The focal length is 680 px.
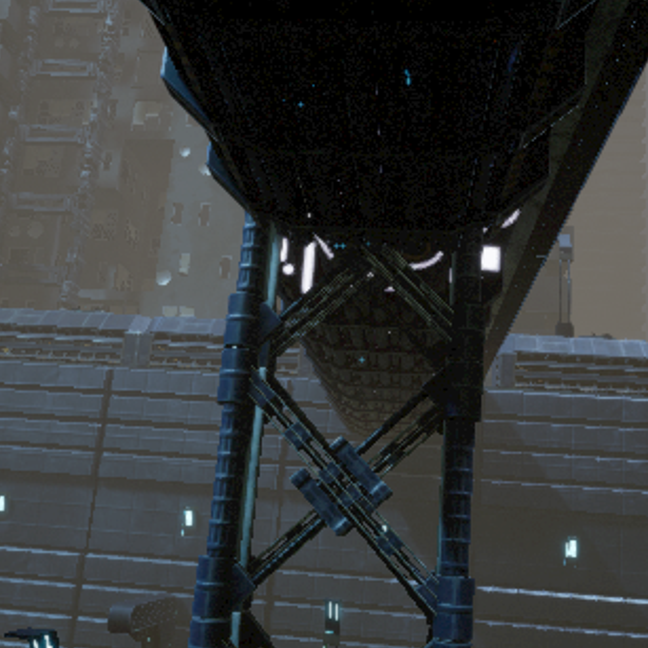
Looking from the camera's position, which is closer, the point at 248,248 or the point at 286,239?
the point at 248,248

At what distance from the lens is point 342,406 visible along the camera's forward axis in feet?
53.8

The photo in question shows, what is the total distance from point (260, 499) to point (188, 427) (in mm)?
3334

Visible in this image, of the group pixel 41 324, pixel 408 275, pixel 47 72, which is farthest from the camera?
pixel 47 72

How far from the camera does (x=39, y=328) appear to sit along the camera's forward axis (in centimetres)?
2365

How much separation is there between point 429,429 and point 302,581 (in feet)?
43.0

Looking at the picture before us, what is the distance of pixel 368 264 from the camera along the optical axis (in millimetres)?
7998

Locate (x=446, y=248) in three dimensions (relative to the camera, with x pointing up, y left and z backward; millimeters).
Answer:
(770, -1330, -7396)

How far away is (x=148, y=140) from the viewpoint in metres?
40.2

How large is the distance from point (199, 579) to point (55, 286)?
31953 millimetres

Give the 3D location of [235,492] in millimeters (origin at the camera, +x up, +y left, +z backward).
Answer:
(-1918, 984, -7396)

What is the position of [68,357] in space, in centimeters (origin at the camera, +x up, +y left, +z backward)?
(-130, 859, -2321)

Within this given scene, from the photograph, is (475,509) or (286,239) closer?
(286,239)

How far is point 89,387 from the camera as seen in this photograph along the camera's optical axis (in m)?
22.3

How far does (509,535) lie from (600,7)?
1613cm

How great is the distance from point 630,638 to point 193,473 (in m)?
13.9

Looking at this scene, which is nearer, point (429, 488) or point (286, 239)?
point (286, 239)

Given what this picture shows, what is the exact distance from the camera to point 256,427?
8.35 meters

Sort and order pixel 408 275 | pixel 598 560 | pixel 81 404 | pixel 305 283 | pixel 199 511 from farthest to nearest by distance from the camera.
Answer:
pixel 81 404 > pixel 199 511 > pixel 598 560 > pixel 305 283 > pixel 408 275

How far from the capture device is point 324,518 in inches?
281

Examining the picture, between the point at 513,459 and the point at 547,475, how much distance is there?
1.11 m

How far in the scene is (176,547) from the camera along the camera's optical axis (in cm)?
2050

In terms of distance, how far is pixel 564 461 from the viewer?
1984 cm
